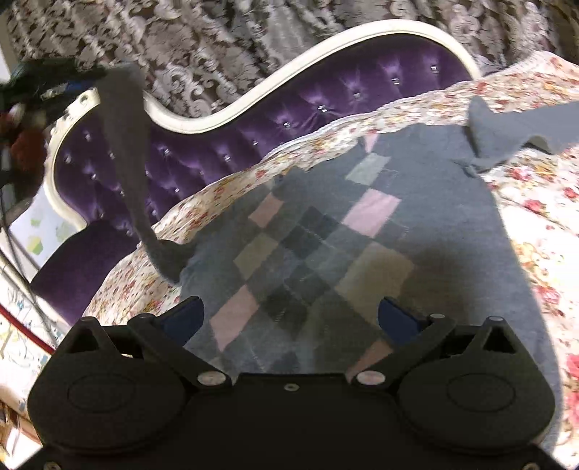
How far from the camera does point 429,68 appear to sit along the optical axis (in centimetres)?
44.3

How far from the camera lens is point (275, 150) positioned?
614mm

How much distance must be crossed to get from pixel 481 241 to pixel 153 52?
0.794 m

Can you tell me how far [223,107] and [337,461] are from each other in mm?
761

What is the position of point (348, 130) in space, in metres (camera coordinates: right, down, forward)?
(0.105, -0.202, 0.474)

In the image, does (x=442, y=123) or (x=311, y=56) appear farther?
(x=311, y=56)

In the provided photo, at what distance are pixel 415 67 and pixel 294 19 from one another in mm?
287

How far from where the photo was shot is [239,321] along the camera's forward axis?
0.763ft

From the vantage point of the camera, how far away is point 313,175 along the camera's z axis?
1.289 ft

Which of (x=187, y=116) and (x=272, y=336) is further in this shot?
(x=187, y=116)

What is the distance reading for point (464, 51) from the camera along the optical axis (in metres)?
0.413

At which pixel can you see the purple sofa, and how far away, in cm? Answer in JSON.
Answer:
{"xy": [326, 108], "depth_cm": 54.5}

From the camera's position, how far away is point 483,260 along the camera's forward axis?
0.150m

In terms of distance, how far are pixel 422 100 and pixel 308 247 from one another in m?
0.388

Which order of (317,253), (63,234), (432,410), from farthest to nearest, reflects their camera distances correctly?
(63,234) → (317,253) → (432,410)

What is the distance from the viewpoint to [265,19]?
1.510 feet

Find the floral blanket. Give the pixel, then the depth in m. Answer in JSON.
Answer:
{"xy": [525, 224], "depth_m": 0.161}

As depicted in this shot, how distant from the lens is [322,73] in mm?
509

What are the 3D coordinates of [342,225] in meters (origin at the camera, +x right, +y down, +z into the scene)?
(0.050, -0.012, 0.270)

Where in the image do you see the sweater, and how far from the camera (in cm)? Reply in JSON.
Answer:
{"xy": [362, 253], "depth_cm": 22.4}
